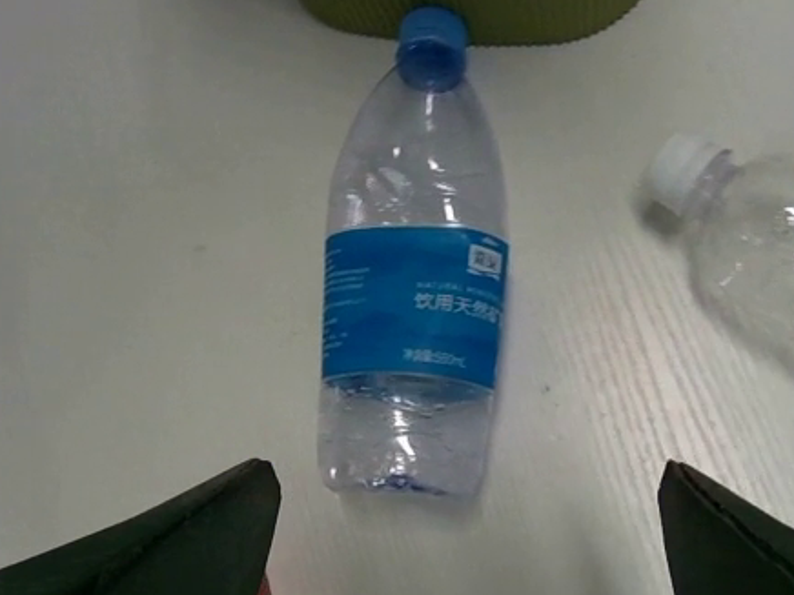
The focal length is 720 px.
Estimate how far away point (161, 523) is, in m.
0.105
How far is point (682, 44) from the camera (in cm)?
33.5
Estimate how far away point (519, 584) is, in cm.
30.4
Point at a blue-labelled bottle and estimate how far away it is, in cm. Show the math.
Position in the image: (417, 252)
Edge pixels: (327, 246), (507, 254)
Apparent size = sqrt((507 - 327)**2 + (254 - 246)**2) = 180 px
True size ~ 7.5 cm
Distance from the camera = focal length * true size / apparent size = 720 * 7.5 / 180 = 30.0 cm
